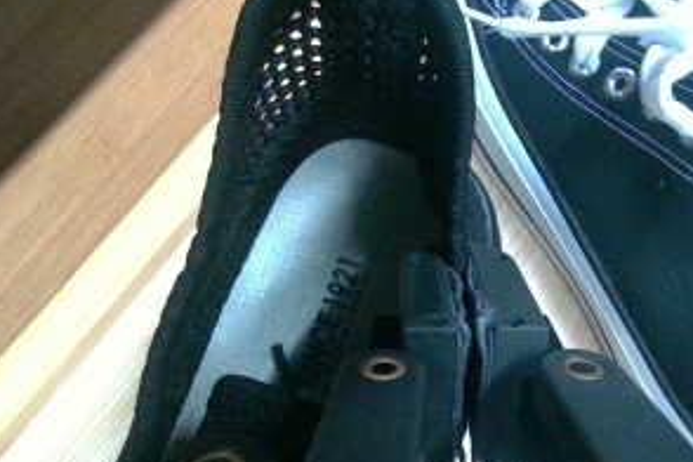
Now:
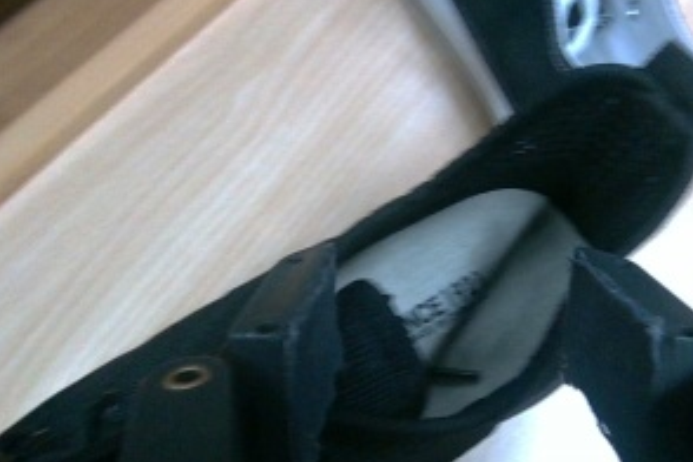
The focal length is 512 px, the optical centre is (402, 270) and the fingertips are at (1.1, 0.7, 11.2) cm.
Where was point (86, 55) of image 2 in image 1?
[74, 257]
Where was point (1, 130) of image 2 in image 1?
out of view
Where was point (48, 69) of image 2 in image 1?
[29, 278]
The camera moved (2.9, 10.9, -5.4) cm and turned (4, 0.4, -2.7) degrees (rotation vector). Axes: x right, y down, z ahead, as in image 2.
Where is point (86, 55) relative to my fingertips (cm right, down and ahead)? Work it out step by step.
Same point in image 1: (74, 257)
Lens distortion: small
Without the rotation = (74, 257) rotated by (-4, -0.4, 2.7) degrees = (69, 277)
Disparity in y = 277 - 55 = 222 px
Pixels from centre = 277 - 270 = 7 px
Depth = (focal length * move down - pixels from centre * move ahead) / disparity = (512 * 10.9 - 7 * (-5.4)) / 222 = (5580.8 - (-37.8)) / 222 = 5618.6 / 222 = 25.3 cm
Right of the camera: about -15.8 cm
Down from the camera: about -10.8 cm
From the fingertips = (right, down, depth) - fingertips = (-15.8, -10.8, 25.3) - (1.1, 0.7, 11.2) = (-16.9, -11.5, 14.1) cm
Between the fingers? no
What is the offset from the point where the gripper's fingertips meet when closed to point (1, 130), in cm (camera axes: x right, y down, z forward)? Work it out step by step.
Same point in image 1: out of view, so can't triangulate
Depth by eye: about 23.7 cm
Right of the camera: about -18.8 cm
Down from the camera: about -6.5 cm
From the fingertips = (right, down, depth) - fingertips = (-18.8, -6.5, 23.7) - (1.1, 0.7, 11.2) = (-19.9, -7.2, 12.5) cm
Between the fingers? no
